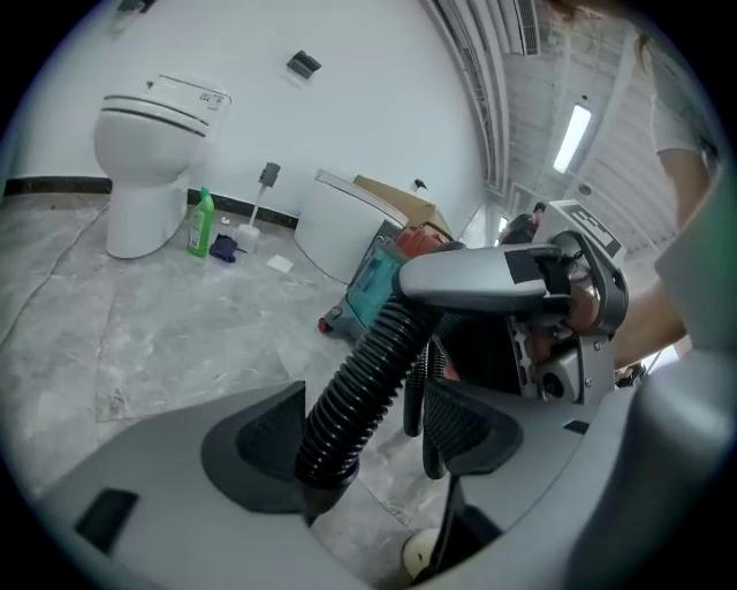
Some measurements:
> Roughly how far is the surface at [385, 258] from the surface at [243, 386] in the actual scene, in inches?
18.1 inches
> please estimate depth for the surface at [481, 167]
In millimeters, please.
2520 millimeters
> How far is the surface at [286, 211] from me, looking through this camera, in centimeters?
119.2 centimeters
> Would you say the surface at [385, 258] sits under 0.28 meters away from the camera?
no
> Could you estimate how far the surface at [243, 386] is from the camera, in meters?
0.285 meters
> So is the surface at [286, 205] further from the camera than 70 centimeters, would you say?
yes
